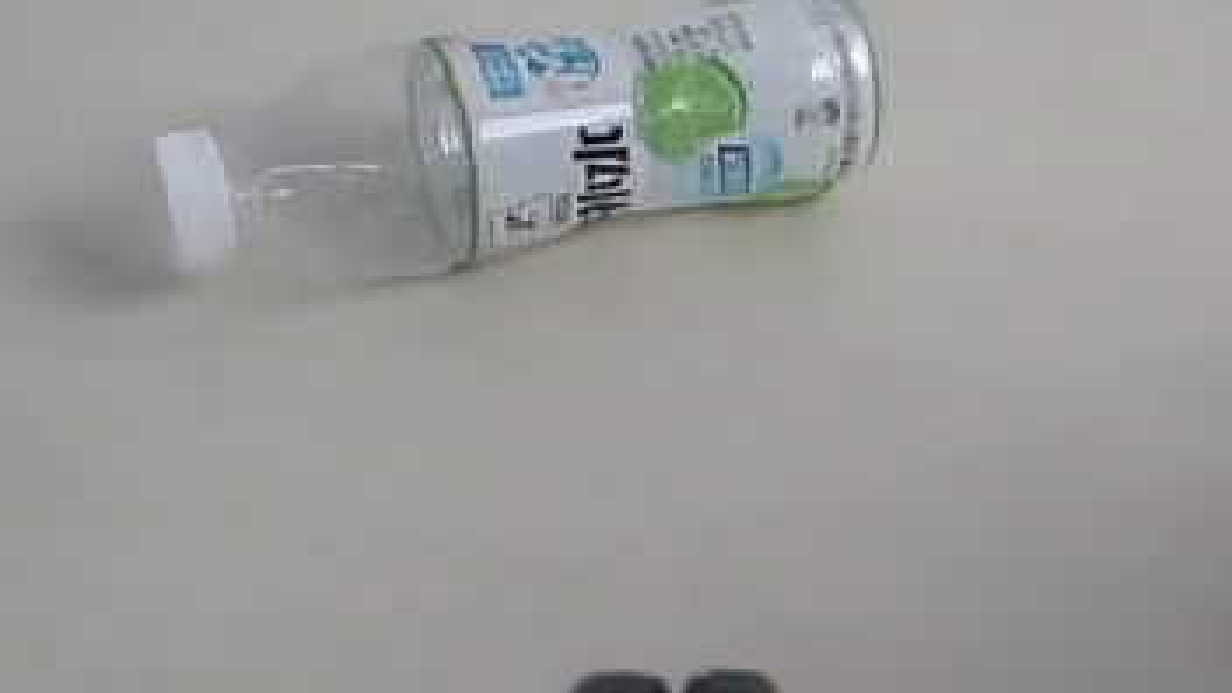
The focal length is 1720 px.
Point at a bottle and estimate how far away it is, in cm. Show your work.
Location: (533, 152)
Edge pixels: (170, 203), (877, 76)
Apparent span = sqrt((877 - 170)**2 + (203 - 76)**2) = 718 px
Actual span ~ 21.5 cm
Depth = focal length * actual span / apparent span = 1720 * 21.5 / 718 = 51.5 cm
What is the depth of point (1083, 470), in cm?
50.1
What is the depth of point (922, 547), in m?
0.474
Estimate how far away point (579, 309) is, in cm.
52.8
